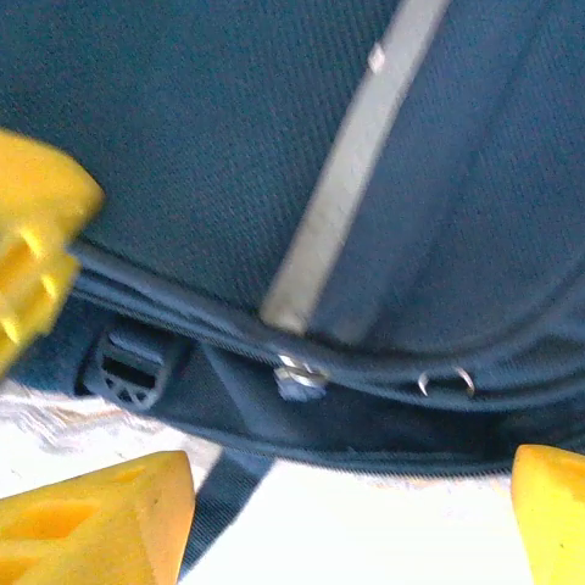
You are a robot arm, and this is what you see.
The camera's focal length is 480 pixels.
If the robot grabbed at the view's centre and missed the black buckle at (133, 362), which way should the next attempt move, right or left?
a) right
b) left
b
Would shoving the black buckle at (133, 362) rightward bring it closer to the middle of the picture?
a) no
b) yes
b
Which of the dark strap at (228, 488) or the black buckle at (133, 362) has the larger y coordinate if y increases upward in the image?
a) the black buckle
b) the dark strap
a
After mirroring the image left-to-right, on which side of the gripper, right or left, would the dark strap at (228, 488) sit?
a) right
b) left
a
